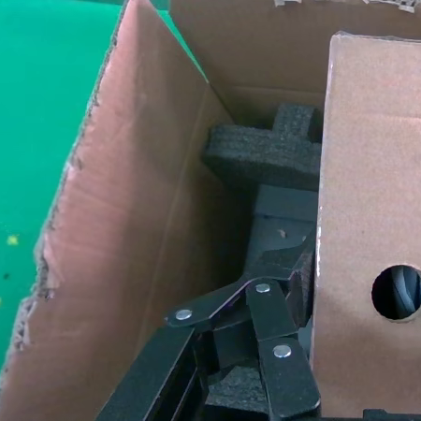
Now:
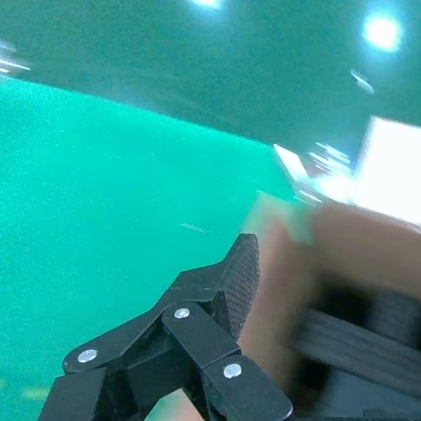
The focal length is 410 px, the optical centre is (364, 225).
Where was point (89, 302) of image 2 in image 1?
[1, 166]
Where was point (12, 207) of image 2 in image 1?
out of view
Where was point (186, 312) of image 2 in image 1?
on the gripper
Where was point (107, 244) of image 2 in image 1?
[5, 114]
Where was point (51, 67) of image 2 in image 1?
out of view
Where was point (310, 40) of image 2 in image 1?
out of view
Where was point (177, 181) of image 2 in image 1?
[59, 49]
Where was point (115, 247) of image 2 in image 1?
[13, 116]
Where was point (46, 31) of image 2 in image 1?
out of view
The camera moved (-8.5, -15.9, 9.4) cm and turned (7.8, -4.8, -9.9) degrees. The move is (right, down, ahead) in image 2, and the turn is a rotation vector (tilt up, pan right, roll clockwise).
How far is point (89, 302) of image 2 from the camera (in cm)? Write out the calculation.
In image 1: (1, 166)
Lens distortion: too large to triangulate
Estimated depth ≈ 44.5 cm
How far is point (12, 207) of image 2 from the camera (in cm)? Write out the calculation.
In image 1: out of view, so can't triangulate
Estimated depth ≈ 47.8 cm
